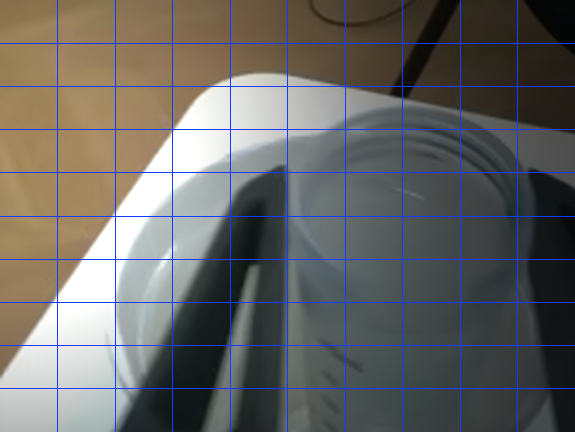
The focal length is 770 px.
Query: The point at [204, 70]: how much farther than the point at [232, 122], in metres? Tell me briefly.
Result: It's 1.19 meters deeper.
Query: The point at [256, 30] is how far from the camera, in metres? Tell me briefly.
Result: 1.57 meters, roughly.
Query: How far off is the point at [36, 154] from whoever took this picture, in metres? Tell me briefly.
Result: Around 1.34 meters.
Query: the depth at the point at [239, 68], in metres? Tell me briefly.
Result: 1.48 meters, roughly.
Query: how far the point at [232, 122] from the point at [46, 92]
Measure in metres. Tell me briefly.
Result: Straight line: 1.25 meters.
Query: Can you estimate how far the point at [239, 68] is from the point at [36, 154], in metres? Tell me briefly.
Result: Around 0.41 meters, point to point.
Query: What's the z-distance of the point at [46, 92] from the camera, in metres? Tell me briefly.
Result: 1.46 meters from the camera.
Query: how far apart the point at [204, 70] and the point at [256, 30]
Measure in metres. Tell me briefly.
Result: Estimated: 0.16 meters.
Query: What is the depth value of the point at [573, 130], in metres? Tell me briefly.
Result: 1.33 meters or so.
